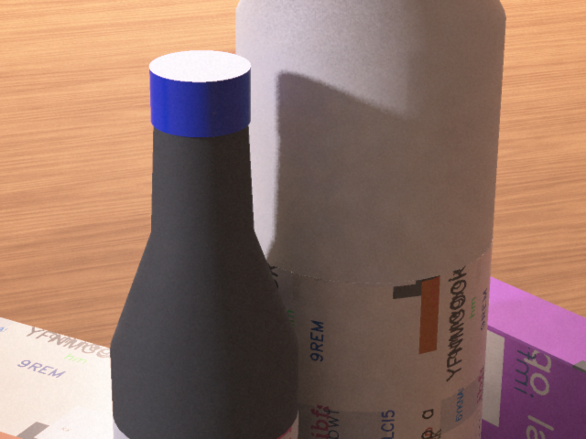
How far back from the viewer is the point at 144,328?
49.2 cm

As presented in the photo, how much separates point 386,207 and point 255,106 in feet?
0.174

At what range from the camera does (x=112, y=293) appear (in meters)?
0.863

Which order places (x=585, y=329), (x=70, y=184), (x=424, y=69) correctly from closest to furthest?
(x=424, y=69), (x=585, y=329), (x=70, y=184)

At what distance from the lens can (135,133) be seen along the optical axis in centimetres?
108.9

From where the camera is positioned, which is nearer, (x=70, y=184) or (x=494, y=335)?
(x=494, y=335)

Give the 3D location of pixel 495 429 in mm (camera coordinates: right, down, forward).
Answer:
(80, 83, 639)

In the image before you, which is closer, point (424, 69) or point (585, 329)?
point (424, 69)

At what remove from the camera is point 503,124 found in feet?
3.641

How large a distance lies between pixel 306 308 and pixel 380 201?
46 millimetres

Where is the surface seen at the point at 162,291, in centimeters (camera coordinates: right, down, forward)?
(-3.9, 2.2, 48.8)

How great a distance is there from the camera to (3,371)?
2.459ft

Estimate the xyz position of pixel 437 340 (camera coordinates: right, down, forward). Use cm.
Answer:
(4.8, 4.0, 53.2)

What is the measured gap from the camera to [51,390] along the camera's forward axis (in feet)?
2.408

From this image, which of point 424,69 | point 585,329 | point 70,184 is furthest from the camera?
point 70,184

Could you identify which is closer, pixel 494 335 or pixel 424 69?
pixel 424 69

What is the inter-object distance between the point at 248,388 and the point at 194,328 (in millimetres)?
25

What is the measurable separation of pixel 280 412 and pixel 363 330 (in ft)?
0.135

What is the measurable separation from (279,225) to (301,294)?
2.4cm

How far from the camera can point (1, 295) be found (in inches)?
33.80

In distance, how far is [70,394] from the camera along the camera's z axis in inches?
28.75

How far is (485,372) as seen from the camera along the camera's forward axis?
635mm

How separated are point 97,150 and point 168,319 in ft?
1.914
